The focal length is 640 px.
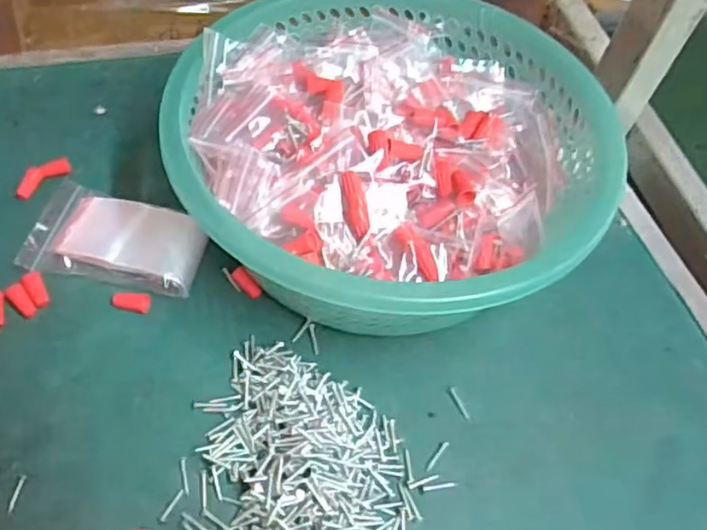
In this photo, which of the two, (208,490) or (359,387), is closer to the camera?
(208,490)

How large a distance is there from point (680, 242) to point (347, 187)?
0.30 metres

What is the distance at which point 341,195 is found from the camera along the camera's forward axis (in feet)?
1.18

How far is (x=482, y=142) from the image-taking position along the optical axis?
0.42m

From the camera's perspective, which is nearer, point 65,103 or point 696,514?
point 696,514

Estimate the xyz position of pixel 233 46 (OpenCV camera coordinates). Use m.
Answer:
(-0.080, -0.146, 0.417)

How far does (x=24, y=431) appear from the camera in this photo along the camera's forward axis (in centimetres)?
35.8

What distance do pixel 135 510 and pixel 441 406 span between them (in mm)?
184

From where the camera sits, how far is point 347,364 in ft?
1.32

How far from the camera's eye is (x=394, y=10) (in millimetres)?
475

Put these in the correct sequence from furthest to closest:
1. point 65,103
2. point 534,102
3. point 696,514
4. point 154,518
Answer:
point 65,103 → point 534,102 → point 696,514 → point 154,518

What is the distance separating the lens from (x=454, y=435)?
1.249 feet

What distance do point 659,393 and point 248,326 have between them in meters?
0.26

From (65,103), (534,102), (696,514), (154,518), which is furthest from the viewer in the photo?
(65,103)

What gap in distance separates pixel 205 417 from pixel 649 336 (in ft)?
0.95

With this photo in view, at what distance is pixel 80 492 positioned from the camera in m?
0.34

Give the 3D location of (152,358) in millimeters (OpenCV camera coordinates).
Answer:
(-124, 57, 385)

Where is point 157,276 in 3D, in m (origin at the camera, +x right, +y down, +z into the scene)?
(-0.129, 0.008, 0.410)

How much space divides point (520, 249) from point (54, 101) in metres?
0.39

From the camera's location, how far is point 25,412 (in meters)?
0.36

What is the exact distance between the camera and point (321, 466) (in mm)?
346

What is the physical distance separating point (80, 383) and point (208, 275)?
10.4cm

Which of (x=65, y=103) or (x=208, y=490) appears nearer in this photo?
(x=208, y=490)
